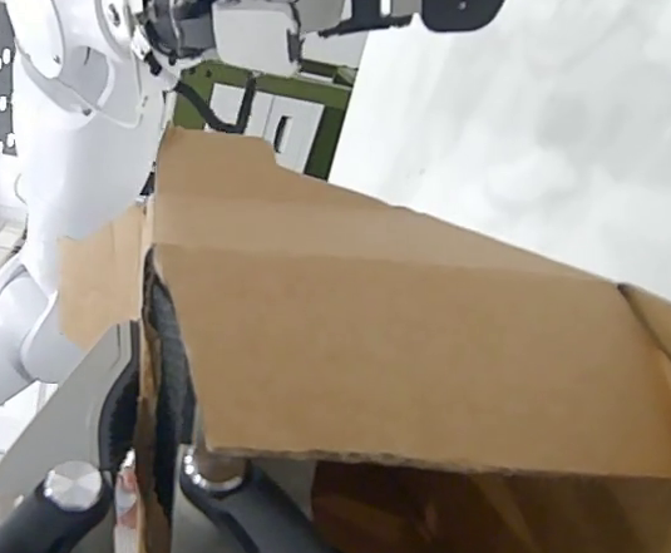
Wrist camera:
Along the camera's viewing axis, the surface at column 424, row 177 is 18.3 inches out.
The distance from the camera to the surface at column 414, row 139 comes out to 19.3 inches.
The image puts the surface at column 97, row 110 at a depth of 14.4 inches.
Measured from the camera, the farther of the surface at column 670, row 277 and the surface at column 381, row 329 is the surface at column 670, row 277.
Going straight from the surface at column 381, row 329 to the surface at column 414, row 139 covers 16.5 inches.
